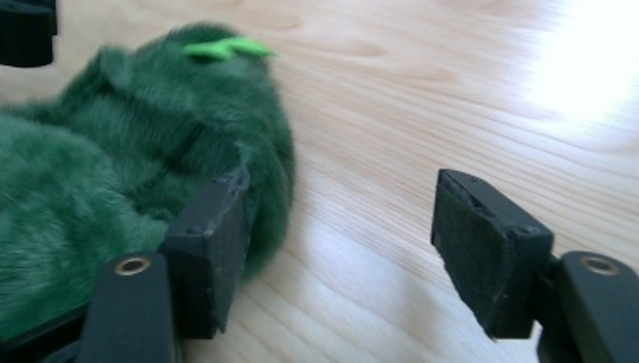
what is distance of the plush located at <122, 144> to the camera
Roughly is fine. ~13 cm.
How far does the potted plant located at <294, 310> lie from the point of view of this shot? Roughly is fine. Potted plant not found.
